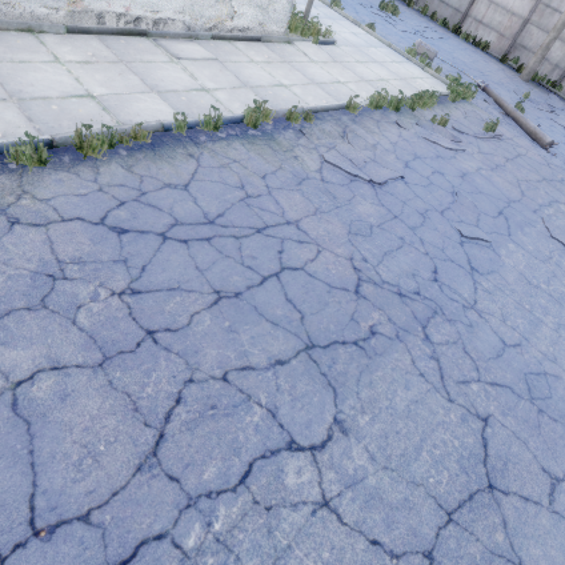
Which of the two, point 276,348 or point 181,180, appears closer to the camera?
point 276,348

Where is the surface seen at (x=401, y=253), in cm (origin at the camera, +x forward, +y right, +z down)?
(610, 177, -44)

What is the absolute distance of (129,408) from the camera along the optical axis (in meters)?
3.68

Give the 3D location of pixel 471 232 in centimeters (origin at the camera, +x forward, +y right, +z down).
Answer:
(702, 328, -88)

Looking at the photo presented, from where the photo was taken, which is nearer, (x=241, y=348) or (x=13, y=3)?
(x=241, y=348)

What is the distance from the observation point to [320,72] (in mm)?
9995

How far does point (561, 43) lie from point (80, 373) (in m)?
22.8

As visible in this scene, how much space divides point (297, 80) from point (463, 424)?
7.84 m

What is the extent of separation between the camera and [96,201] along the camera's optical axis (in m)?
5.03

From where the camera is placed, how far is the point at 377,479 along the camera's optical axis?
152 inches

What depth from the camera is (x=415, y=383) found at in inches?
182

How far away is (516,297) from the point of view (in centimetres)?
622

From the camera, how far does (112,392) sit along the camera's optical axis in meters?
3.73

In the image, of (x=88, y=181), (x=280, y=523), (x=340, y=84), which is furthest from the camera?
(x=340, y=84)

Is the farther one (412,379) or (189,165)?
(189,165)

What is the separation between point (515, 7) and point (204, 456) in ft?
76.5

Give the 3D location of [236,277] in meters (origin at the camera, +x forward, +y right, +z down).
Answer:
(4.89, -0.49, -0.08)

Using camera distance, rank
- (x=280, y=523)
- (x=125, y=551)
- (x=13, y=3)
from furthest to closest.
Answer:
(x=13, y=3), (x=280, y=523), (x=125, y=551)

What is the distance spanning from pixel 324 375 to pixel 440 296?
7.59 feet

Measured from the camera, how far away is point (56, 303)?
4096 millimetres

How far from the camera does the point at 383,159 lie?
791cm

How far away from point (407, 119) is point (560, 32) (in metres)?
12.4

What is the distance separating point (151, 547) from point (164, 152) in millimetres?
4642
